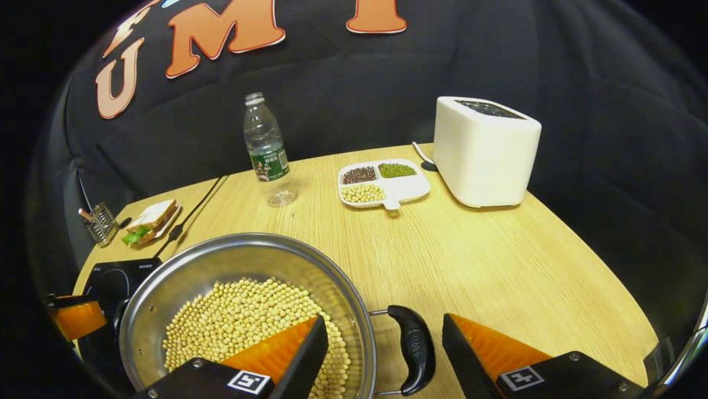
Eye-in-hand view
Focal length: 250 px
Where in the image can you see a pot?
(236, 241)
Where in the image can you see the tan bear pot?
Not visible
